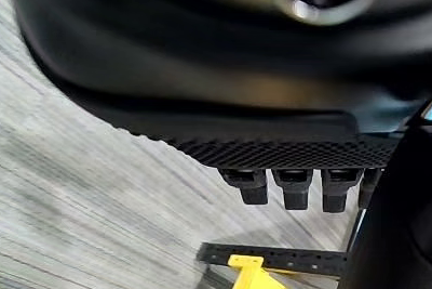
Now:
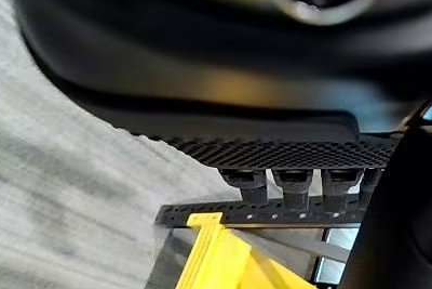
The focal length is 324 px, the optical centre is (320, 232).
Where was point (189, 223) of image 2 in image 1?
[230, 263]
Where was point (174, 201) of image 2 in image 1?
[214, 239]
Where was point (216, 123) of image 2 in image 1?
on the gripper
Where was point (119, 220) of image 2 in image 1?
[165, 255]
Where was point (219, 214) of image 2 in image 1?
[261, 259]
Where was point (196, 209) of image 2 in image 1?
[236, 250]
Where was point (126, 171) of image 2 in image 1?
[176, 211]
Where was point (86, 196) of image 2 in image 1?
[141, 234]
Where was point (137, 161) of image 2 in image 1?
[185, 202]
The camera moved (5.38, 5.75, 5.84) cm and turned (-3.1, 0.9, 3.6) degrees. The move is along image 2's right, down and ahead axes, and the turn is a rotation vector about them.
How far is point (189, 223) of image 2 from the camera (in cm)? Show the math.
Same point in image 1: (230, 263)
Lens distortion: small
Without the rotation = (230, 263) rotated by (3.1, -0.9, -3.6) degrees = (226, 251)
Disparity in x = 226 - 189 = 37 px
Pixels from centre = 226 - 320 = -94 px
Depth = (focal length * move right - pixels from centre * move ahead) / disparity = (324 * 5.38 - (-94) * 5.84) / 37 = (1743.12 - (-548.96)) / 37 = 2292.08 / 37 = 61.9 cm
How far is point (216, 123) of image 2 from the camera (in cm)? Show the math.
Same point in image 1: it moves with the camera, so can't triangulate
Estimated depth ≈ 6.6 cm
